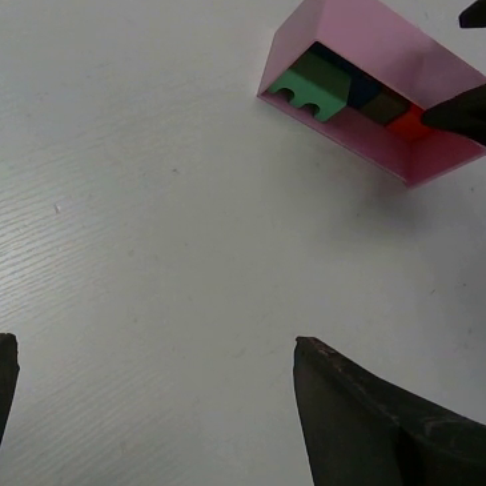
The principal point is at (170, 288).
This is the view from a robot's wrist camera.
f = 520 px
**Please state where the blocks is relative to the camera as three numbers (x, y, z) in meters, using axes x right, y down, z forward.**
0.131, -0.149, 0.400

